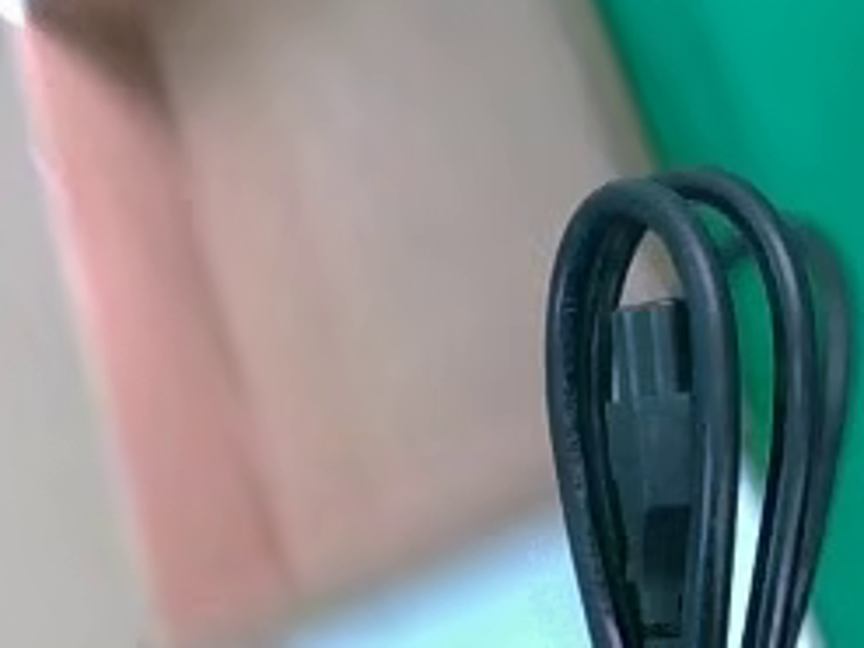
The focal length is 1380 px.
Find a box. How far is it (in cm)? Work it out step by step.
Pixel: (201, 253)
Edge pixels: (20, 22), (405, 569)
Size in the image = √((405 - 20)² + (569 - 22)²) = 669 px
Actual size ≈ 22.7 cm
Depth = focal length × actual size / size in the image = 1380 × 22.7 / 669 = 46.8 cm
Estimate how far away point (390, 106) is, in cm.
43.5
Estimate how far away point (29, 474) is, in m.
0.47
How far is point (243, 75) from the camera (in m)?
0.47
